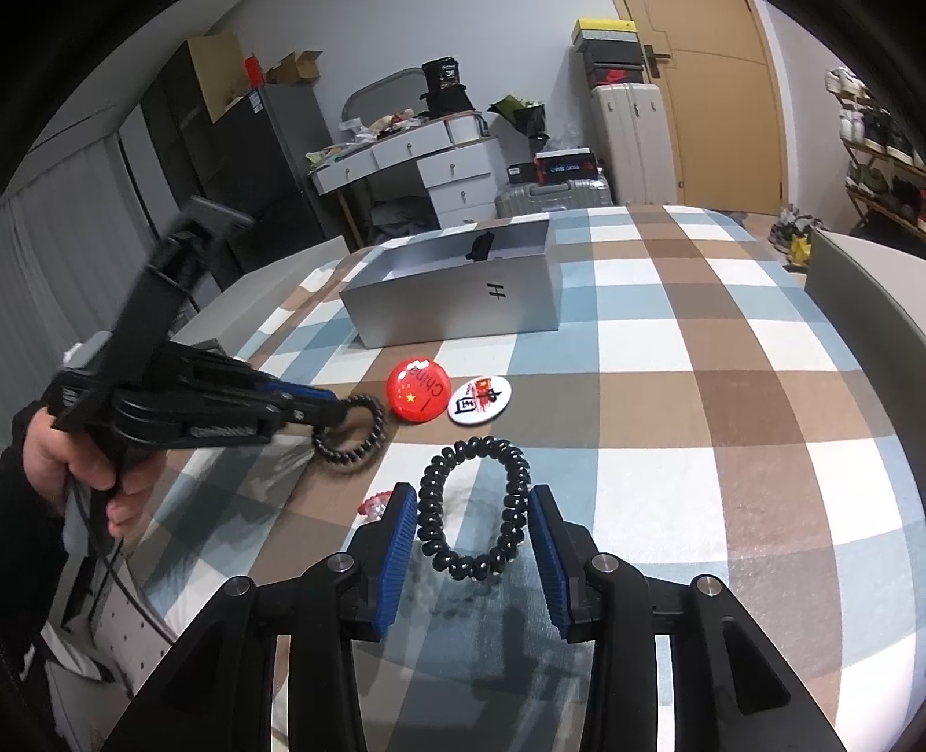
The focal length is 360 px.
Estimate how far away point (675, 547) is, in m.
0.128
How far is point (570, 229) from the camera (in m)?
0.439
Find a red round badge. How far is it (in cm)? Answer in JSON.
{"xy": [416, 384], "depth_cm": 23.0}
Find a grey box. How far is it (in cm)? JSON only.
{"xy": [422, 291], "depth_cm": 27.0}
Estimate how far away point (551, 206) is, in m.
1.221
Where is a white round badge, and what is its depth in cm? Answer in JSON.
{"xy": [480, 398], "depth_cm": 22.3}
